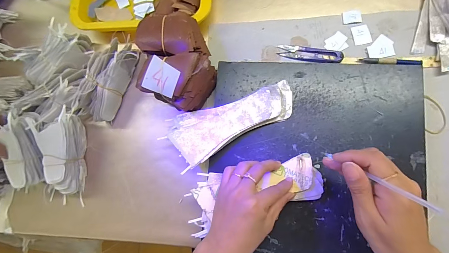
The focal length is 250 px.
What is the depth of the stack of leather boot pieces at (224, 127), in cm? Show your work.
Edges: (175, 147), (289, 85)
Actual span ≈ 19.6 cm
Span in the image = √((289 − 175)² + (147 − 85)²) = 130 px
Distance = focal length × actual span ÷ span in the image = 250 × 19.6 ÷ 130 = 37.7 cm
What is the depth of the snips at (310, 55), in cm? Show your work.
Edges: (276, 47), (343, 54)
Actual span ≈ 11.0 cm
Span in the image = √((343 − 276)² + (54 − 47)²) = 67 px
Distance = focal length × actual span ÷ span in the image = 250 × 11.0 ÷ 67 = 41.0 cm
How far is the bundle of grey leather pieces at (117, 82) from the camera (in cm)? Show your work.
Edges: (129, 43), (96, 120)
Actual span ≈ 14.2 cm
Span in the image = √((129 − 96)² + (120 − 43)²) = 84 px
Distance = focal length × actual span ÷ span in the image = 250 × 14.2 ÷ 84 = 42.3 cm
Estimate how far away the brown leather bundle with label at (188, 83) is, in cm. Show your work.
Edges: (136, 83), (216, 83)
Actual span ≈ 12.5 cm
Span in the image = 216 − 136 = 80 px
Distance = focal length × actual span ÷ span in the image = 250 × 12.5 ÷ 80 = 39.1 cm
